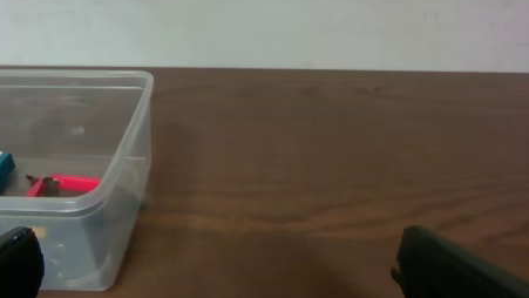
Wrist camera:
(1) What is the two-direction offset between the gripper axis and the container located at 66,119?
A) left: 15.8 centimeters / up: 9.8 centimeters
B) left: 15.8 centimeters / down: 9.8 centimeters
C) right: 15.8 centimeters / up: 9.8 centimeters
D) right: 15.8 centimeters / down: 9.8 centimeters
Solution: B)
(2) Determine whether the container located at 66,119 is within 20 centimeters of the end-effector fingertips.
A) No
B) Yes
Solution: A)
